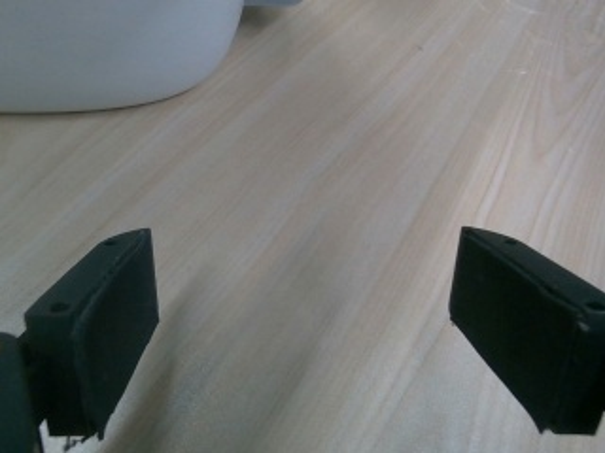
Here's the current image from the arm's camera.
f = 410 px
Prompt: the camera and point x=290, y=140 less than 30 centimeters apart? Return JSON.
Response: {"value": true}

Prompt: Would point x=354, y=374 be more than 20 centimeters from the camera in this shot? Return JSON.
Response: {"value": false}

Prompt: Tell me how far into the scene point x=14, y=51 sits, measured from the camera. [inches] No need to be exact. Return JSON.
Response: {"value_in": 5}

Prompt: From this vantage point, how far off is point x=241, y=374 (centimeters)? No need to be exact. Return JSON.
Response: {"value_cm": 12}

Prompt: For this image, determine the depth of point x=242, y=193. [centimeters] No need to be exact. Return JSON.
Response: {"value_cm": 15}

